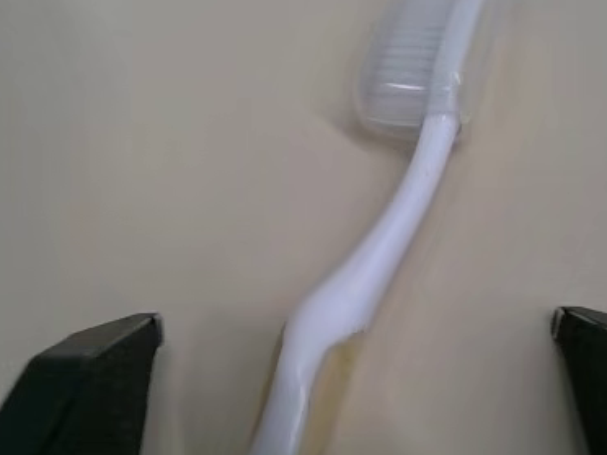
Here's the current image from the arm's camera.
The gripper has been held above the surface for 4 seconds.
Question: How far would I have to move to get from the spot at (x=470, y=41) to the white toothbrush at (x=382, y=240) in a straight line, in millimeters?
Answer: about 42 mm

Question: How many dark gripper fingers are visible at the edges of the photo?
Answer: Two dark gripper fingers are visible.

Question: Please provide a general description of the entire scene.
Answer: A white toothbrush with a pale yellowish section on its handle lies on a plain, light-coloured surface. Its head is enclosed in a clear plastic cover. Dark gripper fingers appear at the lower left and lower right edges of the photo.

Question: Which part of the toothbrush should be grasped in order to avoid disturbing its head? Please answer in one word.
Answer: Handle

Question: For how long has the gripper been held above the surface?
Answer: The gripper has been held above the surface for 4 seconds.

Question: Estimate the distance from the camera to the white toothbrush at (x=382, y=240). (in millimeters)
Answer: about 96 mm

